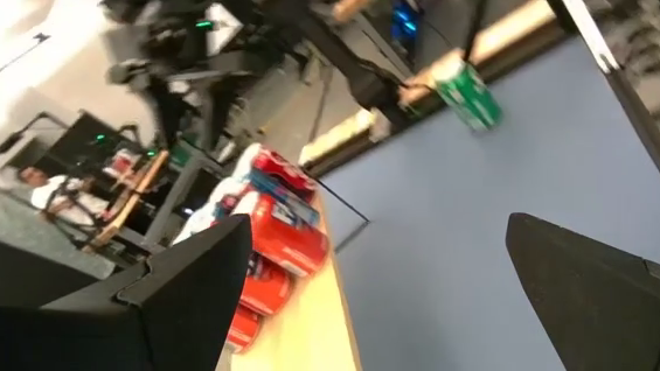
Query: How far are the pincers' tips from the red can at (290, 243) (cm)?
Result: About 38.7 centimetres.
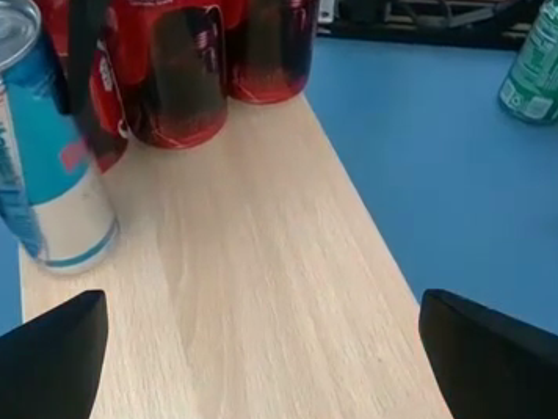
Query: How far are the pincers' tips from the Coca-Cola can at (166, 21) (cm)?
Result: About 18.3 centimetres.
